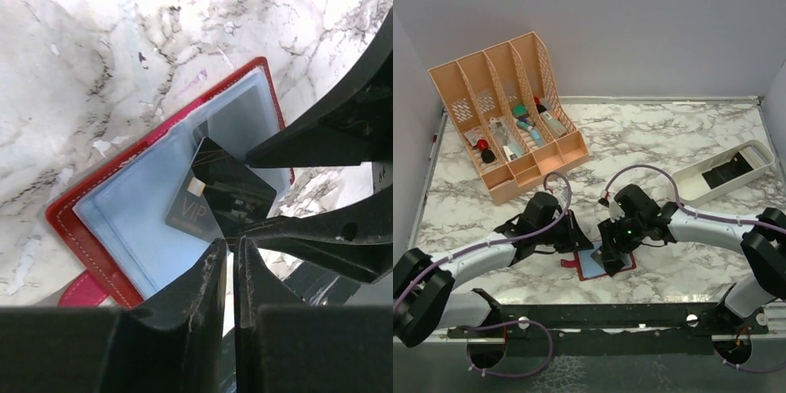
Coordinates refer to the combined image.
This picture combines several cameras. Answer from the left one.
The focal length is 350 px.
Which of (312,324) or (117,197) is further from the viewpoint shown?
(117,197)

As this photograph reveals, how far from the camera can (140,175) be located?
18.7 cm

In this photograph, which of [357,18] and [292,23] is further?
[357,18]

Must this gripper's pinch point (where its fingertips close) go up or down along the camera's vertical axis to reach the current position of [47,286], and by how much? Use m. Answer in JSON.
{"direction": "down", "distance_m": 0.021}

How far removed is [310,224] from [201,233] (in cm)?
7.9

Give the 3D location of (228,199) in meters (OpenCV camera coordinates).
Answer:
(0.020, 0.002, 0.224)

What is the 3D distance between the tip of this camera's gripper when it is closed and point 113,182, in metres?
0.07

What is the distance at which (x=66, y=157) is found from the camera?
0.542 feet

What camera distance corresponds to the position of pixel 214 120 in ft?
0.68

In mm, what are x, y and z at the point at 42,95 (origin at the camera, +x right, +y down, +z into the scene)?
(-61, -40, 153)

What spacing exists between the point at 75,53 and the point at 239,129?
0.10 metres

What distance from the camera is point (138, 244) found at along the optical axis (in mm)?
196

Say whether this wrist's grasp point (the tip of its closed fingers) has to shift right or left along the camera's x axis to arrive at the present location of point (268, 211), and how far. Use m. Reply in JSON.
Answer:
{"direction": "right", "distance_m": 0.037}

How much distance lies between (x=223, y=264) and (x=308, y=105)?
0.20 metres

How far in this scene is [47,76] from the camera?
152 mm

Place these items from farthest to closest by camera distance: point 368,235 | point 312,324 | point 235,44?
point 235,44, point 368,235, point 312,324

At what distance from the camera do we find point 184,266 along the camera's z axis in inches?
8.58

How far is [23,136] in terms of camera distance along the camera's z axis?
6.00 inches

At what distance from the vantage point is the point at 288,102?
25.5cm

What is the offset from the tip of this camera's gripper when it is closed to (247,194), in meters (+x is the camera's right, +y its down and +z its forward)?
(0.018, -0.022, 0.084)

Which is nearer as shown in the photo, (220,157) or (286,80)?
(220,157)

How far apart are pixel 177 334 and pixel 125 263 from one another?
0.16 metres

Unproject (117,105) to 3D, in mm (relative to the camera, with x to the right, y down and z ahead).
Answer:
(-36, -43, 174)

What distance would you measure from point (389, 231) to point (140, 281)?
0.447 ft

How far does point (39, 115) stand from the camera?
15.4 cm

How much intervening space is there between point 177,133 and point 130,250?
0.220 ft

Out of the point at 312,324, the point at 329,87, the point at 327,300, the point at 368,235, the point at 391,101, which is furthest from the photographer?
the point at 327,300
